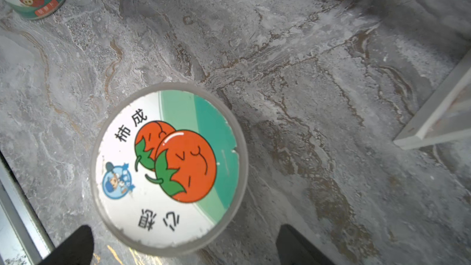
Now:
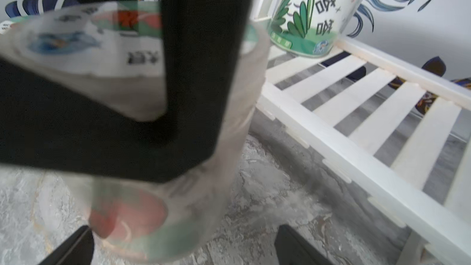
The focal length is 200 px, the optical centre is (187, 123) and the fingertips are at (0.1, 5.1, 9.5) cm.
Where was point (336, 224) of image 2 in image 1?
[383, 34]
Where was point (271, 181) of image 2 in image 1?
[296, 8]
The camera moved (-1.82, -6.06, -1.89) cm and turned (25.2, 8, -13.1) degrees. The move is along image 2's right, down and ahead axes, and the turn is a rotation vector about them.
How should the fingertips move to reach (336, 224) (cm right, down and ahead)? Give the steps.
In image 1: (383, 34)
Lens distortion: small, but non-square pixels can throw off triangulation
Estimated depth ≈ 25.2 cm
Right of the camera ≈ 18.8 cm
Down from the camera ≈ 11.9 cm
From the fingertips = (right, down, depth) - fingertips = (18.8, 11.9, 25.2) - (0.1, 5.1, 9.5) = (18.7, 6.8, 15.7) cm
If I closed now, would that point be between the fingertips? no
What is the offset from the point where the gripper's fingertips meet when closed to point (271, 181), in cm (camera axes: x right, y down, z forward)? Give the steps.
In image 1: (296, 8)
Lens distortion: small, but non-square pixels can throw off triangulation
Estimated depth ≈ 28.2 cm
Right of the camera ≈ 11.8 cm
Down from the camera ≈ 7.6 cm
From the fingertips = (right, down, depth) - fingertips = (11.8, 7.6, 28.2) - (0.1, 5.1, 9.5) = (11.7, 2.5, 18.7) cm
If I closed now, would that point be between the fingertips? no
